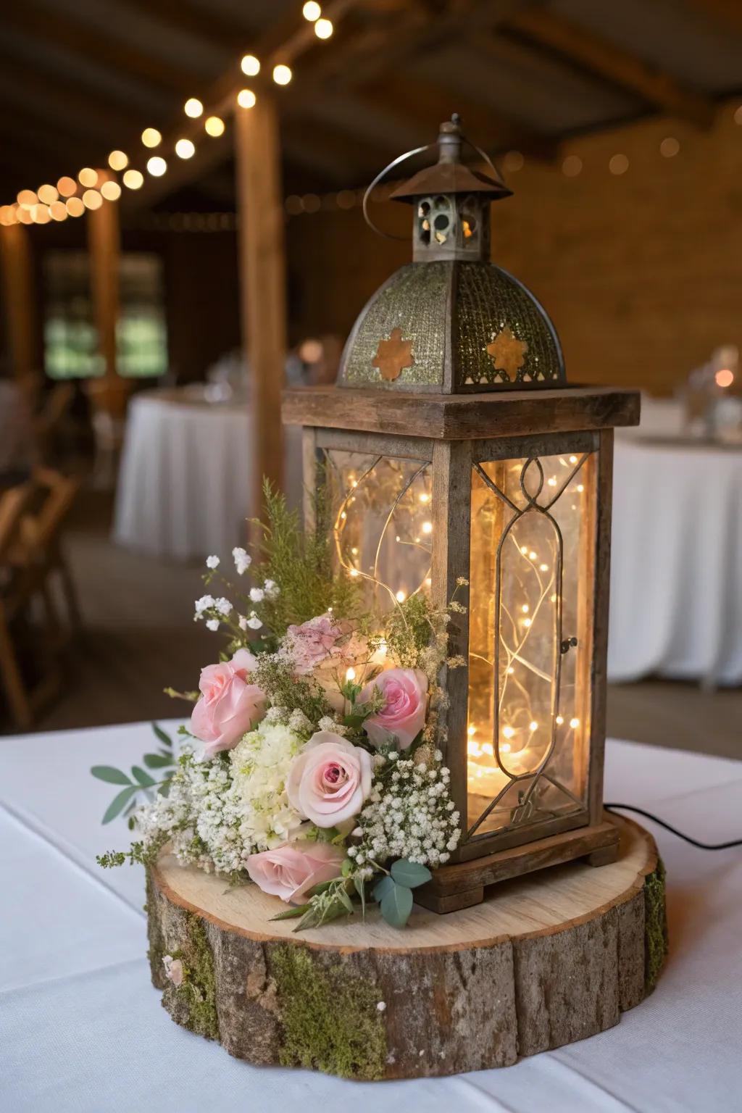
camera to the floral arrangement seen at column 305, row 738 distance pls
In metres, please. Estimated at 1.008 metres.
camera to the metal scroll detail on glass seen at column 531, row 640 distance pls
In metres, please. Estimated at 1.075 metres.
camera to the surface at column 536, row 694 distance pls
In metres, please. Estimated at 1.084 metres.
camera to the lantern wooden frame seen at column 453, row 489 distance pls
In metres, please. Estimated at 1.002 metres.
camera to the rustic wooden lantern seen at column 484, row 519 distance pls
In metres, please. Estimated at 1.047 metres.
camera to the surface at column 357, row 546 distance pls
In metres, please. Estimated at 1.113 metres.
